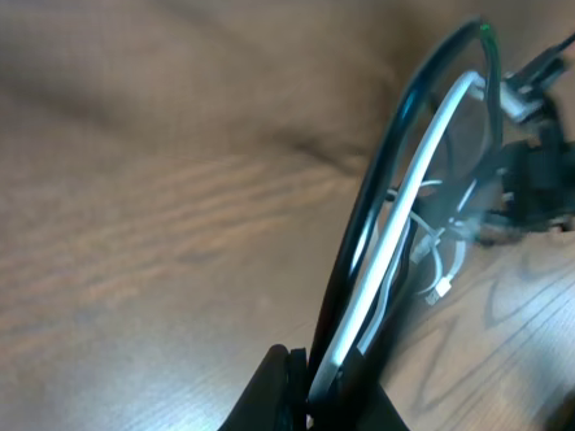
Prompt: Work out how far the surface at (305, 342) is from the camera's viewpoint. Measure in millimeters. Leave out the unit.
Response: 365

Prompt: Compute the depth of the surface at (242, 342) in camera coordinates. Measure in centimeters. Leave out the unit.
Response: 34.1

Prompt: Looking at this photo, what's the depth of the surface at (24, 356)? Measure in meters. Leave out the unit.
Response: 0.278

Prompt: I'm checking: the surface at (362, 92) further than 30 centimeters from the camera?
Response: yes

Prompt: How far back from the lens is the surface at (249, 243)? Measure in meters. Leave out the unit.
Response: 0.359

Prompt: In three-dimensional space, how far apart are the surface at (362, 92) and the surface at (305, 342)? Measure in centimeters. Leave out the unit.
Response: 26.2

